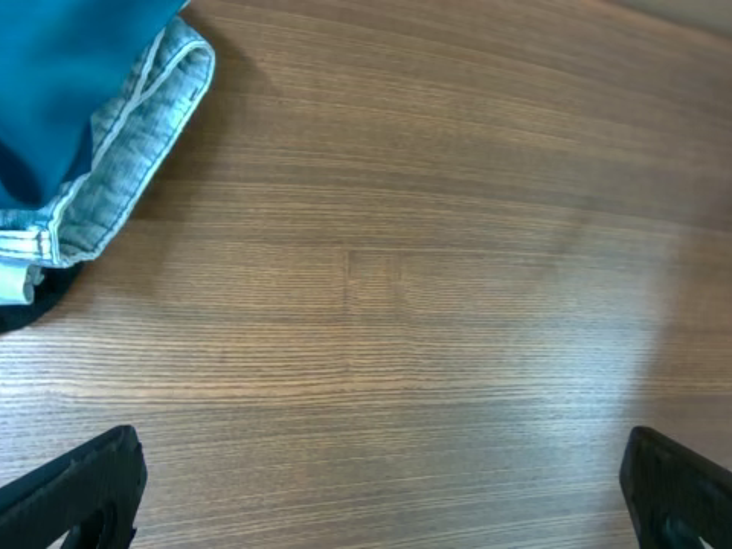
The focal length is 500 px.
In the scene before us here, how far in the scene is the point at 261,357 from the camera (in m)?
0.304

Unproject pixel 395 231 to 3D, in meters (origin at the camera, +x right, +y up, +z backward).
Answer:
(0.021, 0.031, -0.350)

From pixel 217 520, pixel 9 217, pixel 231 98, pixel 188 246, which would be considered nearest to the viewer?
pixel 9 217

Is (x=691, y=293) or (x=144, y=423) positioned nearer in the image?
(x=144, y=423)

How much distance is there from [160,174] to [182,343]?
0.107 metres

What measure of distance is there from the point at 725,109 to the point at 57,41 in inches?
22.67

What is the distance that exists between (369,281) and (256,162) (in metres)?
0.109

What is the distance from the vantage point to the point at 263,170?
1.095ft

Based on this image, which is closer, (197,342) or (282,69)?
(197,342)

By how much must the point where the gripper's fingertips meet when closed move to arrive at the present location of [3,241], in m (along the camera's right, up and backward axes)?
(-0.150, 0.047, -0.110)

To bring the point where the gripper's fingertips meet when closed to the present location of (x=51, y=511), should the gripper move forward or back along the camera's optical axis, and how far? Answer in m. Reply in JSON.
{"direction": "back", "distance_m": 0.023}

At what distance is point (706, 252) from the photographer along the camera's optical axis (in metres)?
0.434

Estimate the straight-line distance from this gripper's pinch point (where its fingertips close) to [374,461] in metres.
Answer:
0.228

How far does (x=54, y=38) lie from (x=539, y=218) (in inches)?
12.84

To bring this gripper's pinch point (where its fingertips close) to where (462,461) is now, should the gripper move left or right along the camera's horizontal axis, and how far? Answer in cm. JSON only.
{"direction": "right", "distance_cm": 6.1}

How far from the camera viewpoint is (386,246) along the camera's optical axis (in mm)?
345

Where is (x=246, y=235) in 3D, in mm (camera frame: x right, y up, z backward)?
(-76, 25, -320)

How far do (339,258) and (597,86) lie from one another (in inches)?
11.90

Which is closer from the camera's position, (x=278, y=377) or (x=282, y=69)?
(x=278, y=377)

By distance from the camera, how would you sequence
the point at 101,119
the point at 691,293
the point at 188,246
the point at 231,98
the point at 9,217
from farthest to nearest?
the point at 691,293 > the point at 231,98 > the point at 188,246 > the point at 101,119 > the point at 9,217

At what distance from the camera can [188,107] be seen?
0.285m

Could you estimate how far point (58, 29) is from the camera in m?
0.210

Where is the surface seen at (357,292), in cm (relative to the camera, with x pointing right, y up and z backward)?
(-0.5, -1.2, -33.1)

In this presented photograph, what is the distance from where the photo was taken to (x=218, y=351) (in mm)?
298

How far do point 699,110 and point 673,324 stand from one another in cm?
23.1

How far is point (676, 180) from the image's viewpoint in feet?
1.457

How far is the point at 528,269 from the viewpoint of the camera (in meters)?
0.374
